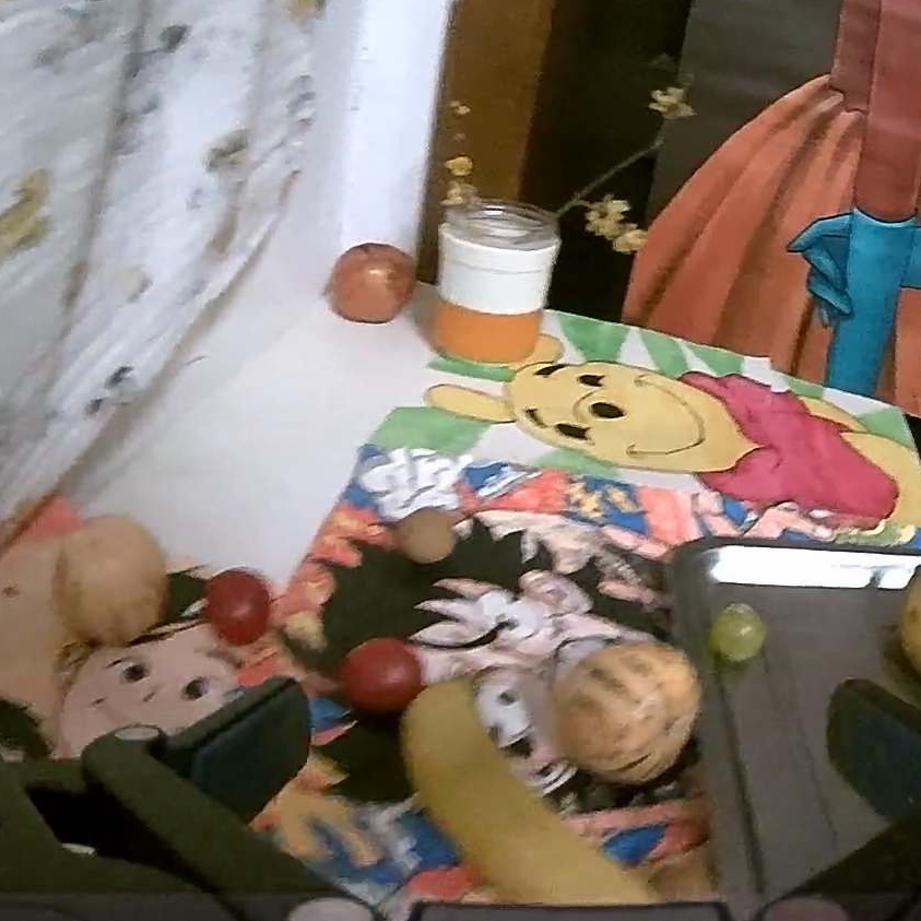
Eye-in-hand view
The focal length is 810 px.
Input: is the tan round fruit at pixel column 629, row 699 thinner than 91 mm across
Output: Yes
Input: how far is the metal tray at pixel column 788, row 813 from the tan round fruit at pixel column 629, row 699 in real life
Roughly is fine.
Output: 89 mm
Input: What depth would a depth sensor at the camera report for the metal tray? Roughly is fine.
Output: 299 mm
